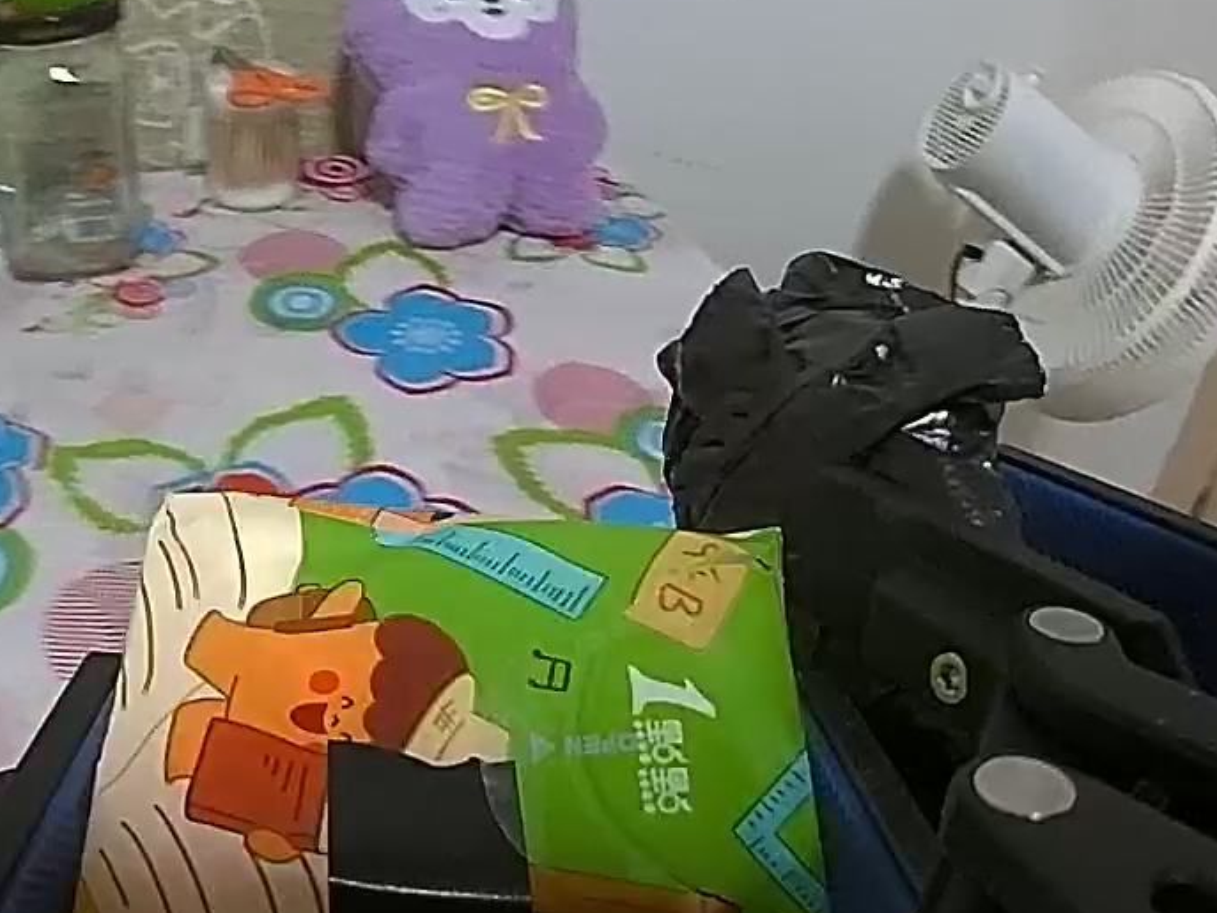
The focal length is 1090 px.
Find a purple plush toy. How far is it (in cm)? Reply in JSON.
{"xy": [465, 18], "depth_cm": 57.2}
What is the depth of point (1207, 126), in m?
0.63
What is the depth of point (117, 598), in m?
0.36
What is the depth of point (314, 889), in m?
0.09
